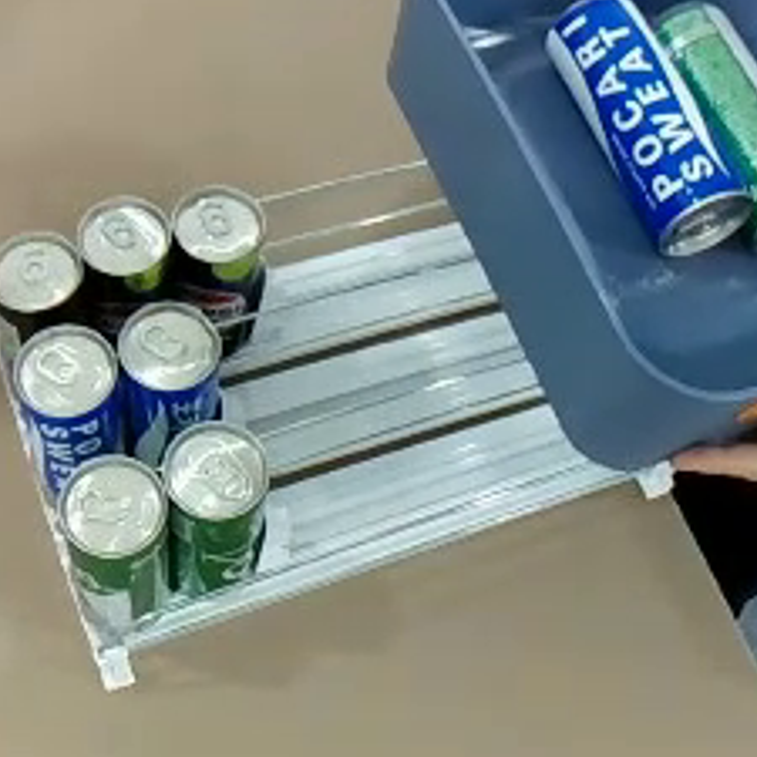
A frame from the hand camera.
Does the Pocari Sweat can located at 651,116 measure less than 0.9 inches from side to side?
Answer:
No.
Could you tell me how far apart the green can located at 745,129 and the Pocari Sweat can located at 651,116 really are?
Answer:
About 1.9 inches.
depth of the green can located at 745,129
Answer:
About 22.3 inches.
